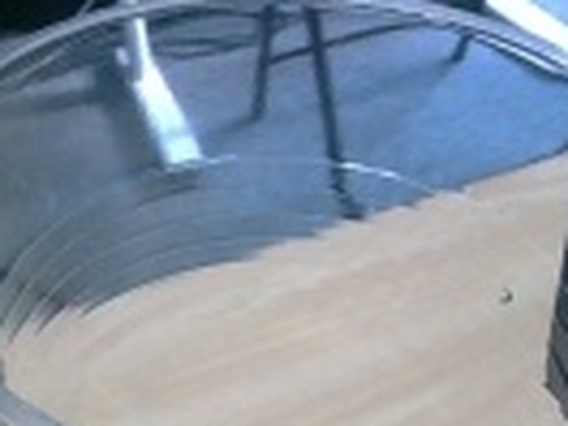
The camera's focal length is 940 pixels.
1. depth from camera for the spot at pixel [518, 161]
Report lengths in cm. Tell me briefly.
Around 11.3 centimeters.
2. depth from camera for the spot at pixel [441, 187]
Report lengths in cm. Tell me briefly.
Around 12.6 centimeters.
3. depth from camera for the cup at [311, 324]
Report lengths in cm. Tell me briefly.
Around 14.9 centimeters.
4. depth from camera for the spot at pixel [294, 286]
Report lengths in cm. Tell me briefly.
Around 14.6 centimeters.
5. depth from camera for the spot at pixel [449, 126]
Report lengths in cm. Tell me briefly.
Around 12.0 centimeters.
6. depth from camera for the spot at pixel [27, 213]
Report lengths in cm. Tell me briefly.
Around 10.6 centimeters.
